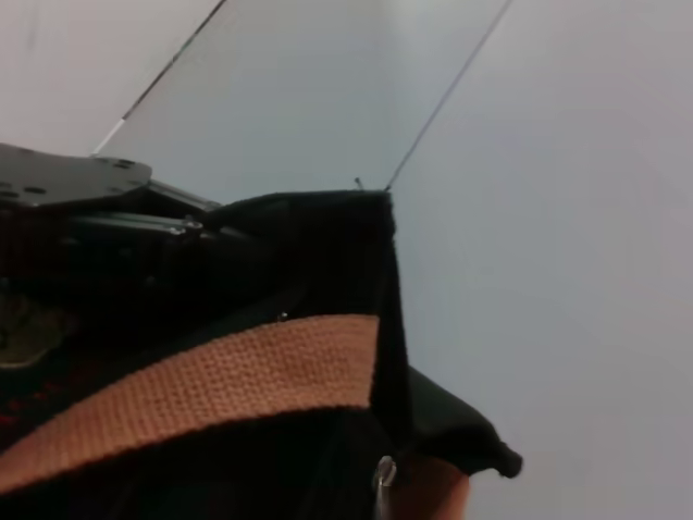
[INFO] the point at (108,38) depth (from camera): 870 mm
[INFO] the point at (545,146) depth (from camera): 688 mm
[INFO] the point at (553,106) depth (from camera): 711 mm
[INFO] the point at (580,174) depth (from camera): 658 mm
